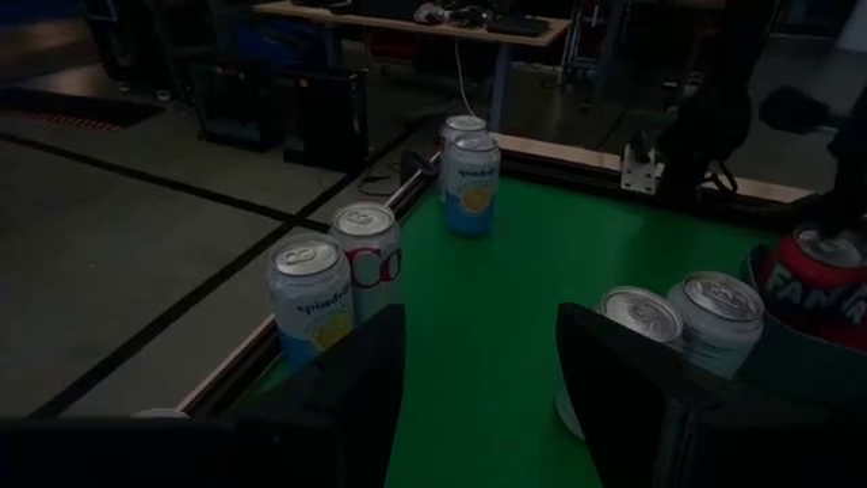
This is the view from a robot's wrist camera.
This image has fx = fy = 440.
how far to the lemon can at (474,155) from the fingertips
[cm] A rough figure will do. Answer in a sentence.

Right now, the lemon can at (474,155) is 44 centimetres from the gripper tips.

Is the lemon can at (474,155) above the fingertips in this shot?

Yes.

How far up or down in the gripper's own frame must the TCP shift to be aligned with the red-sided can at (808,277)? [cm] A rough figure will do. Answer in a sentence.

In the gripper's frame, the vertical correction needed to align with the red-sided can at (808,277) is 9 centimetres down.

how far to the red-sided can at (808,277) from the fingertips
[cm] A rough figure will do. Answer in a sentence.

Right now, the red-sided can at (808,277) is 38 centimetres from the gripper tips.

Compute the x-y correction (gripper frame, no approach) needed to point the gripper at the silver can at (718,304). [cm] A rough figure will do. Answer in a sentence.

The alignment correction needed for the silver can at (718,304) in the end effector's frame is 19 centimetres right and 9 centimetres down.

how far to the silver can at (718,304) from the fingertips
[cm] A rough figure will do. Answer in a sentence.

Right now, the silver can at (718,304) is 28 centimetres from the gripper tips.

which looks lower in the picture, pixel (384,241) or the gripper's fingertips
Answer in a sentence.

The gripper's fingertips are lower in the picture.

